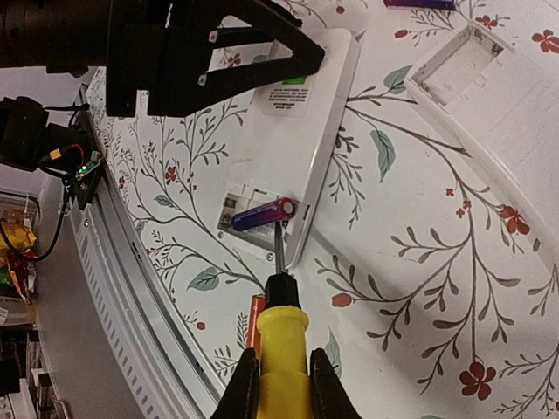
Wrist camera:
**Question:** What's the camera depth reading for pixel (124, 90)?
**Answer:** Approx. 4.0 in.

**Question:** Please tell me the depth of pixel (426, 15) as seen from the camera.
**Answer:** Approx. 5.2 in.

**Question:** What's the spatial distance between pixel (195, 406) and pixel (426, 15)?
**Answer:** Approx. 11.9 in.

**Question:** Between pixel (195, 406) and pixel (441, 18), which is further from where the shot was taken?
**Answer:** Pixel (195, 406).

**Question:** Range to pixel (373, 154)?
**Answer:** Approx. 5.6 in.

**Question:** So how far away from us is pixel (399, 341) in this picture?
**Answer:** Approx. 4.7 in.

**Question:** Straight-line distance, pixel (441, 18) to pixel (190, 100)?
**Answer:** Approx. 5.6 in.

